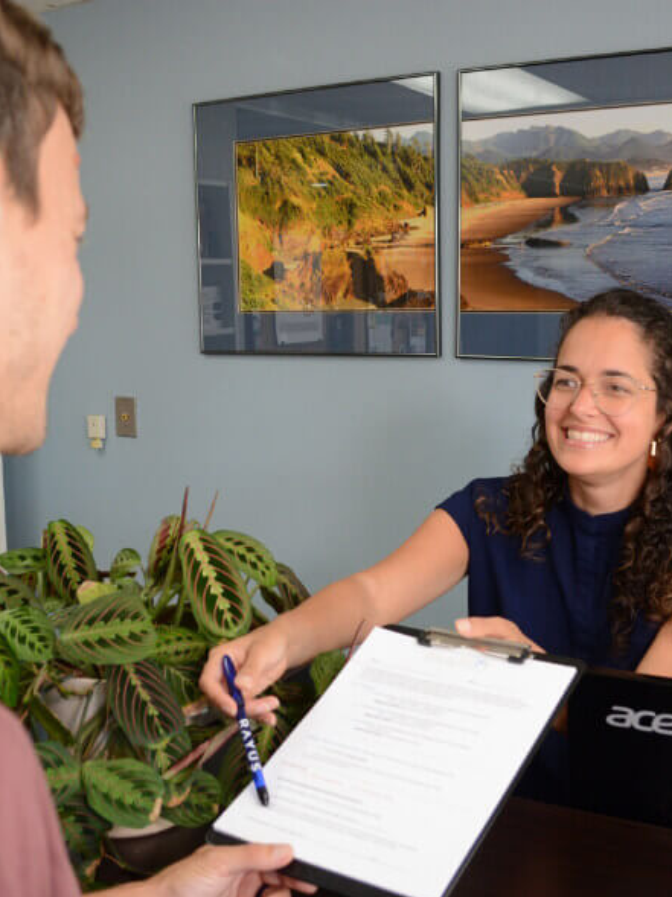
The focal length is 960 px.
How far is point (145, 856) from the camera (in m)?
1.035
